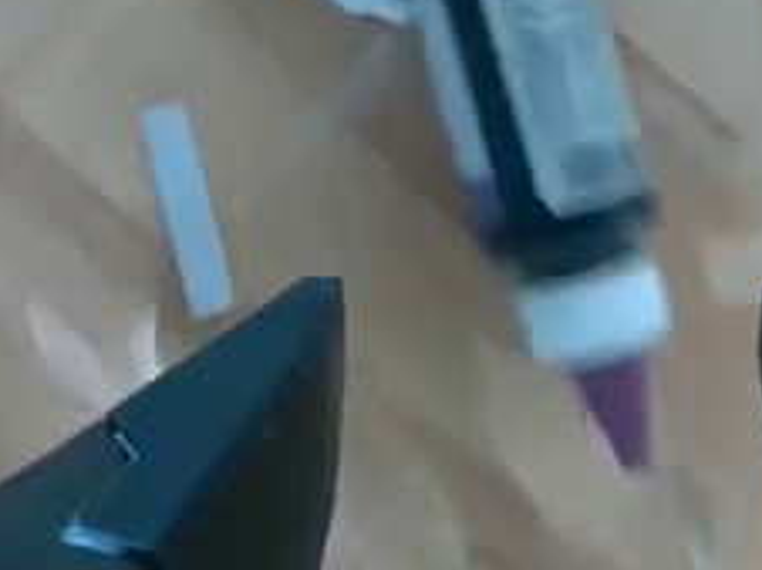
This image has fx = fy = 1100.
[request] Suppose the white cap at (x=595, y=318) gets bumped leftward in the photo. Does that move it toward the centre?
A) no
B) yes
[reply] B) yes
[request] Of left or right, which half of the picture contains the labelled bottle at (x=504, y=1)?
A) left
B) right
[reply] B) right
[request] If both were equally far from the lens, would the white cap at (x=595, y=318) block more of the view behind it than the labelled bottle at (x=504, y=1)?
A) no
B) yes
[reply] A) no
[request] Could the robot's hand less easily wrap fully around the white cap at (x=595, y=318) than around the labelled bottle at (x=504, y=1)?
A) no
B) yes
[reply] A) no
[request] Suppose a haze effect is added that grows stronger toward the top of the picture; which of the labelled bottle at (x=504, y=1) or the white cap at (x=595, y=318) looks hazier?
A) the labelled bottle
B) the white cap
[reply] A) the labelled bottle
